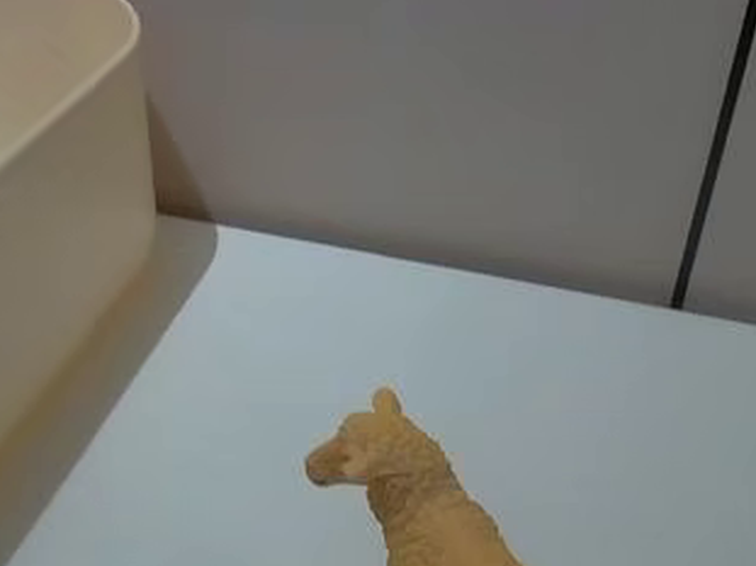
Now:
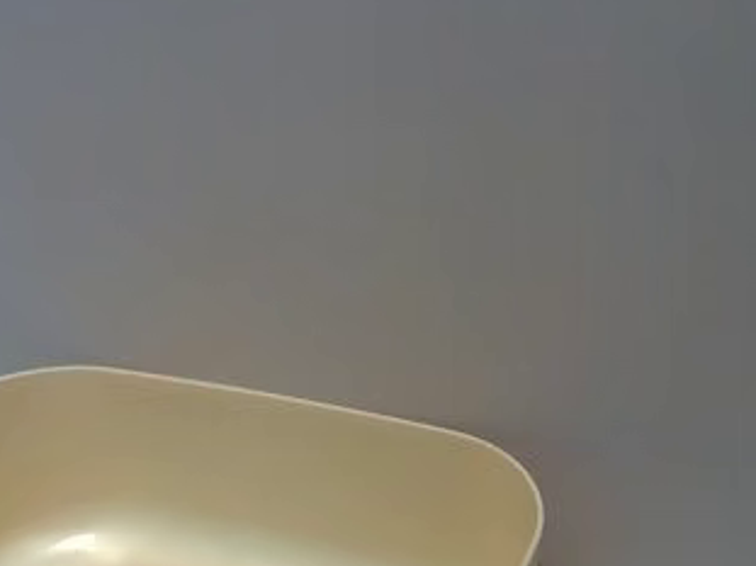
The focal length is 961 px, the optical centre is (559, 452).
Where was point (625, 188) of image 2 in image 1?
out of view
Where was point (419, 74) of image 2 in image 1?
out of view
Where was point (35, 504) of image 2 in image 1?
out of view
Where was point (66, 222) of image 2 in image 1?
out of view
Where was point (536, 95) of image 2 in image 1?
out of view
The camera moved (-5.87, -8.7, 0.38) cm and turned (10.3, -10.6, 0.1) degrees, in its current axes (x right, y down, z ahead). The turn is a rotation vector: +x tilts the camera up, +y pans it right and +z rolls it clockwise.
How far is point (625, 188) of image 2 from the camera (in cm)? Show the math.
Same point in image 1: out of view, so can't triangulate
Depth by eye: about 25.8 cm
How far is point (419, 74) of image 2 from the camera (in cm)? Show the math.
Same point in image 1: out of view, so can't triangulate
Depth by eye: about 25.7 cm
